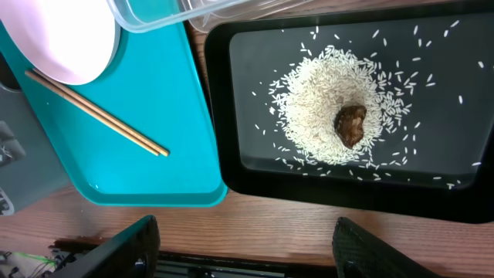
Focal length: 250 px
**Question:** Is the tool tip left of the teal tray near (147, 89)? Return a boolean.
**Answer:** False

**Question:** At what distance from the camera does the teal tray appear? Answer in a sentence.
**Answer:** Seen from the camera, the teal tray lies at a depth of 33.0 cm.

